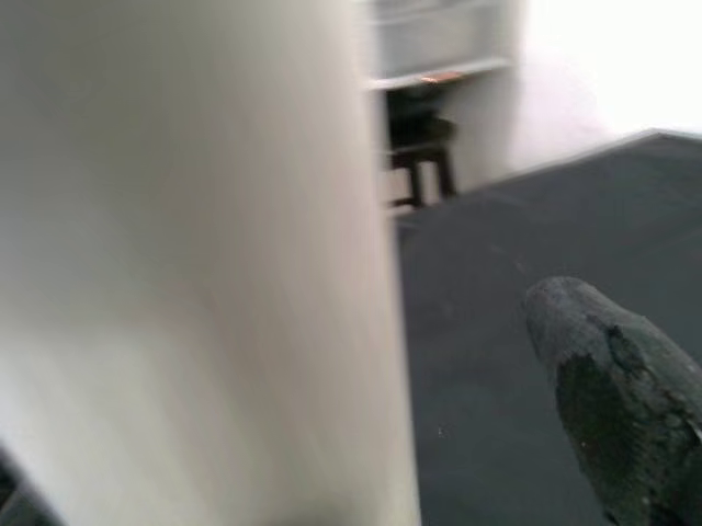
**Of the surface at x=603, y=436 and the surface at x=104, y=334, is the latter farther from the camera? (yes/no)**
No

**Checking: how far is the surface at x=219, y=315 from my camera right now?**
5.0 cm

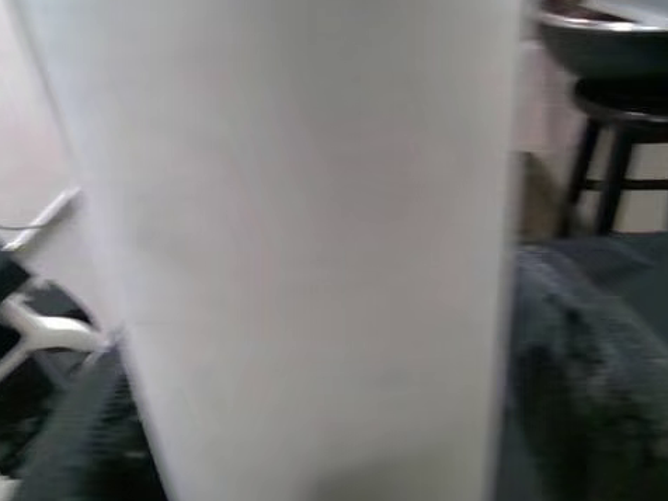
**Of the surface at x=526, y=411 and the surface at x=294, y=312, is the latter farther from the camera? (yes/no)**
No

**Checking: how far is the surface at x=358, y=274 from my camera right now?**
5.4 cm

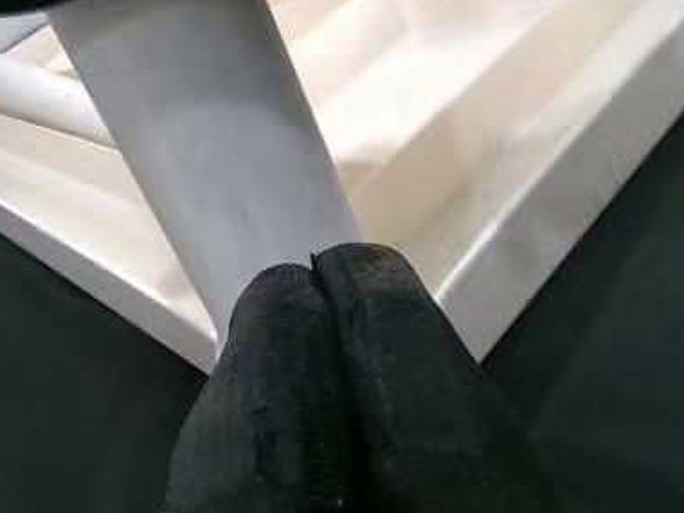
**Of the surface at x=330, y=258 and the surface at x=467, y=182, is the latter farther from the camera? (yes/no)**
Yes

**Checking: how far is the surface at x=440, y=116 from my camera right now?**
19.7 cm

